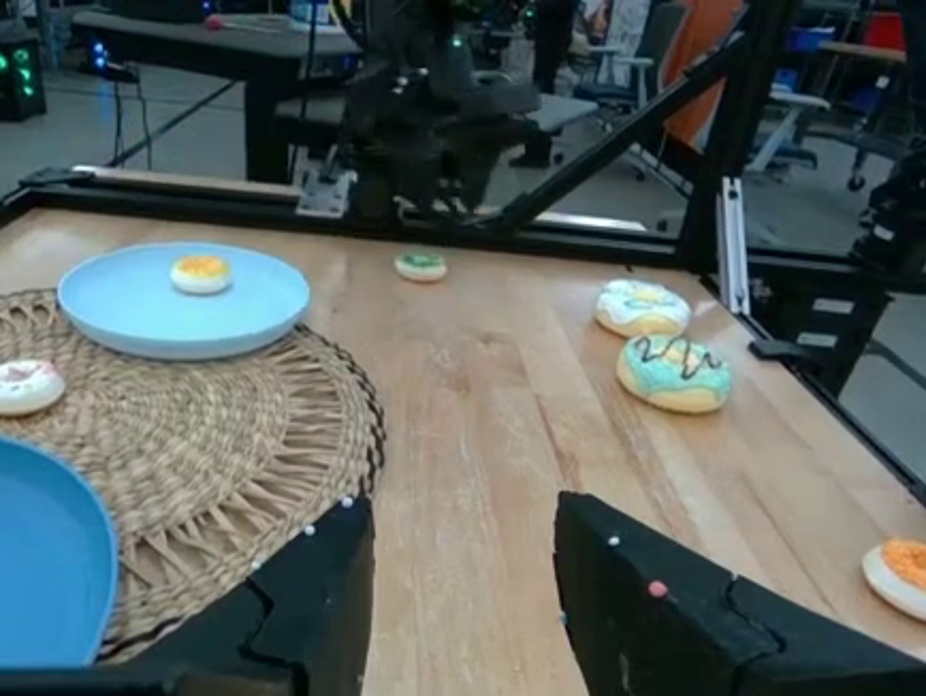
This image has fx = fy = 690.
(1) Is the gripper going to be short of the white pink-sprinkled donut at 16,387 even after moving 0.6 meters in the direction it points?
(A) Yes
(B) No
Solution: (B) No
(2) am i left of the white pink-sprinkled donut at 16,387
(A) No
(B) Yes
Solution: (A) No
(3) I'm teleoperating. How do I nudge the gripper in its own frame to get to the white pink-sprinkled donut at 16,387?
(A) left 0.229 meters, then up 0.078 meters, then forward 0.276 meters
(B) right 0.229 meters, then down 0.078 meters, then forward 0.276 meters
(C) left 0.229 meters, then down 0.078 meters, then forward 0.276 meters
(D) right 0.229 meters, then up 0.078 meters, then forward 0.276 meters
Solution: (C) left 0.229 meters, then down 0.078 meters, then forward 0.276 meters
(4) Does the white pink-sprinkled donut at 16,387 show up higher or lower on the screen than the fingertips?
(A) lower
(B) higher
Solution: (B) higher
